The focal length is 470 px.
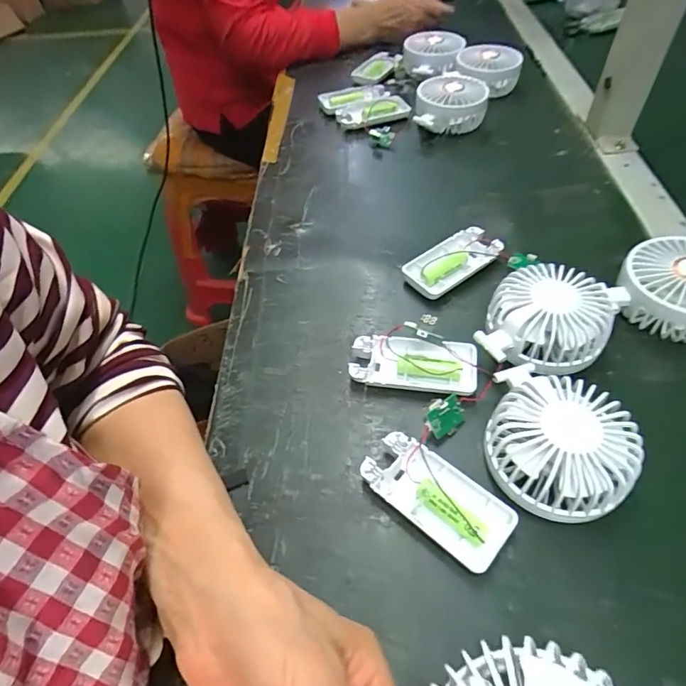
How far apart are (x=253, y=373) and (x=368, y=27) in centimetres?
69.8

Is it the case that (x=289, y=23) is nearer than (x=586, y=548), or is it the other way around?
(x=586, y=548)

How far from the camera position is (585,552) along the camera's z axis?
0.278 metres

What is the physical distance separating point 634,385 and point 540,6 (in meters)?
0.918

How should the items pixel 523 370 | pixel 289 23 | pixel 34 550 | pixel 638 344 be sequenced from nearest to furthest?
pixel 34 550, pixel 523 370, pixel 638 344, pixel 289 23

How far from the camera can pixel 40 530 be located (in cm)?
17.1

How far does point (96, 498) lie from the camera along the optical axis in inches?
7.23

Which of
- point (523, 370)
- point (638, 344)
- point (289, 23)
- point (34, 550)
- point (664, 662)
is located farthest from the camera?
point (289, 23)

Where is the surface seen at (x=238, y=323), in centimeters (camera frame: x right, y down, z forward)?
(-9.3, -1.7, 41.6)

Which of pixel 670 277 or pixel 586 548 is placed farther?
pixel 670 277

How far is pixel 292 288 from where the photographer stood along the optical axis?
1.427 ft

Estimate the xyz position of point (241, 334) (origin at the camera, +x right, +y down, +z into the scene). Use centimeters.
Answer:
(-8.9, -0.8, 40.6)

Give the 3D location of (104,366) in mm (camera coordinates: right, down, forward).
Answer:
(-149, 15, 293)

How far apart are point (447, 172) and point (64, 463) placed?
0.494 metres

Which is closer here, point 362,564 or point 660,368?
point 362,564

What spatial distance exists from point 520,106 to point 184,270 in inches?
32.76

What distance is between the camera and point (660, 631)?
25.4 cm

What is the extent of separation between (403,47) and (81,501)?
2.290 feet

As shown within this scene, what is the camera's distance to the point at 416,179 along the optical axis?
1.780 ft

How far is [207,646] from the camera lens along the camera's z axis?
19.5 cm

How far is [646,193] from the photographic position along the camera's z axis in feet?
1.642

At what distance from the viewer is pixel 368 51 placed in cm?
73.5

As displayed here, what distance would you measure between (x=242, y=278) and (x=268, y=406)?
0.148m
